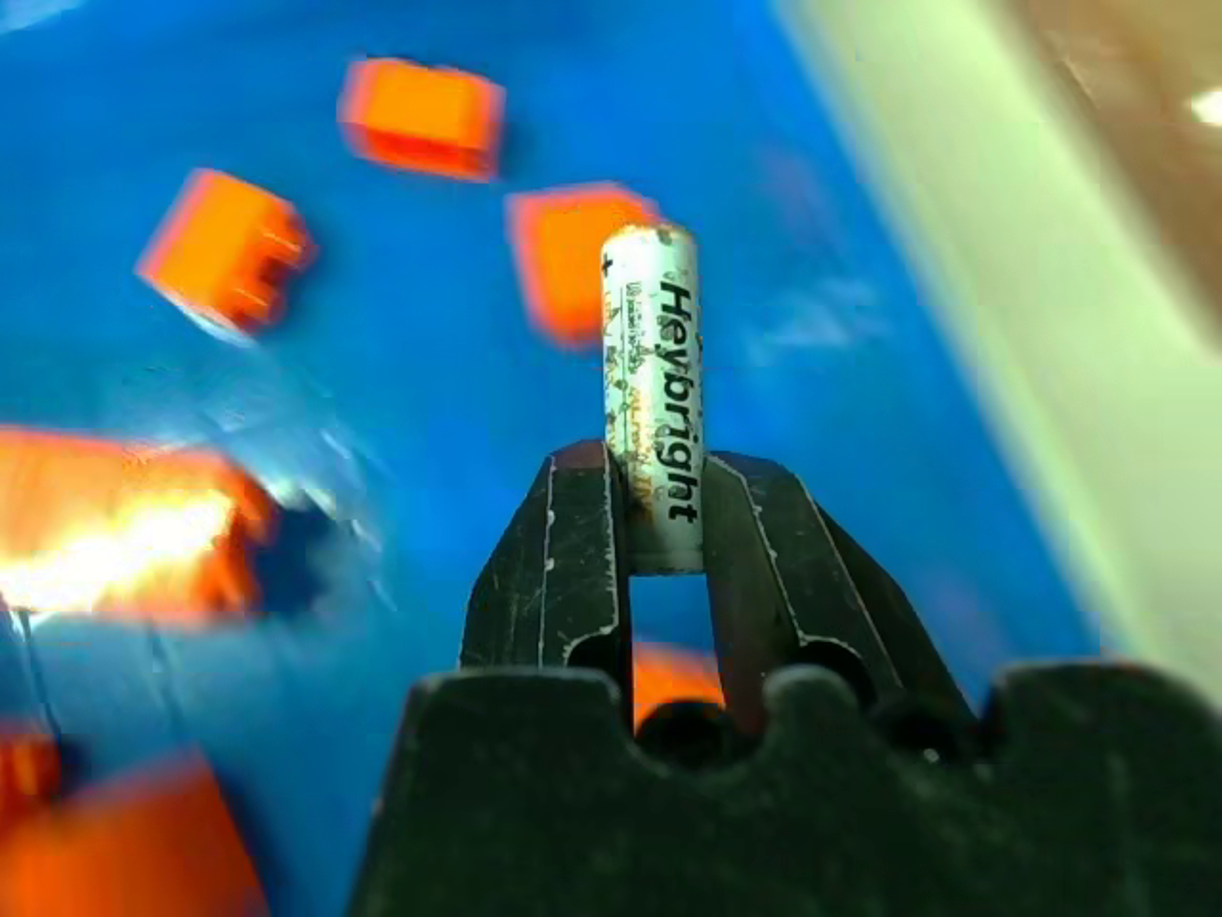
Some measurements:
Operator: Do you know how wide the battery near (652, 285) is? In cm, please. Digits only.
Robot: 1.3
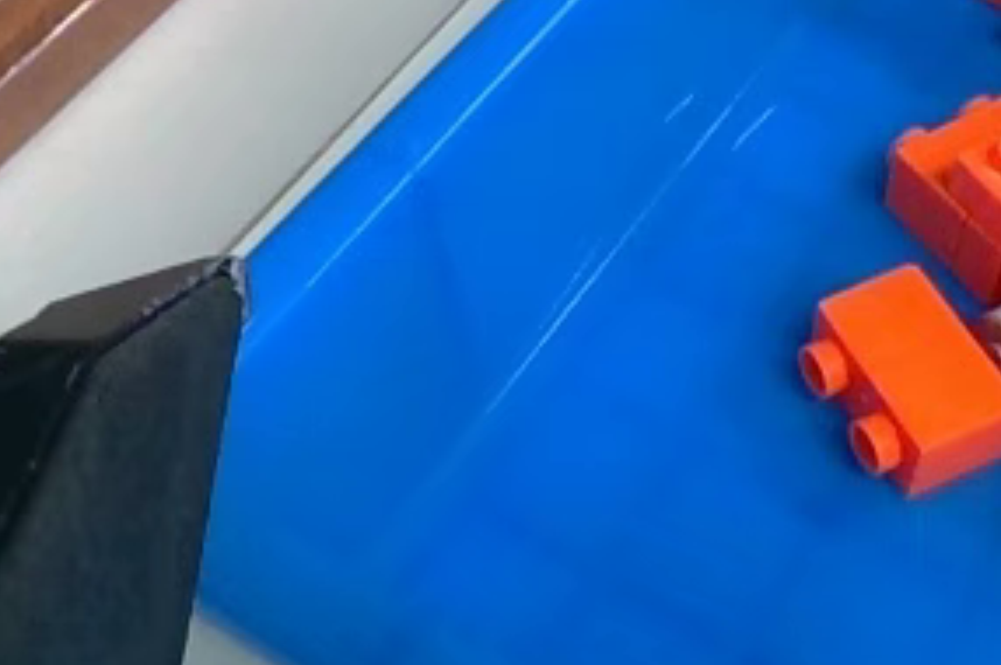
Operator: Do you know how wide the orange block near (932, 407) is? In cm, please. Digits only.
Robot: 2.1
